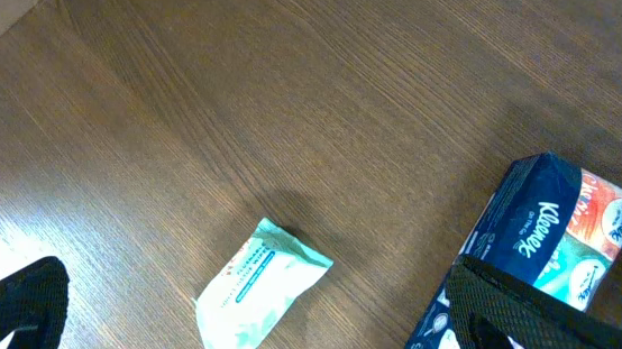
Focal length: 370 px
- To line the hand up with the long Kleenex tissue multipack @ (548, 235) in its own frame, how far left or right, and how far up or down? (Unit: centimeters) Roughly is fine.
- Right: 20 cm, down: 10 cm
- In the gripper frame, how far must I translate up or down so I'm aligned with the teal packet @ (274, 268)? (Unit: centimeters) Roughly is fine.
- Down: 14 cm
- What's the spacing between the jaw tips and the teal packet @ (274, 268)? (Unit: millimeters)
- 203 mm
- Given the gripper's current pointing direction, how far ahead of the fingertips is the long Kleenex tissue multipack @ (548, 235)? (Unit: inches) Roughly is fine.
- 5 in
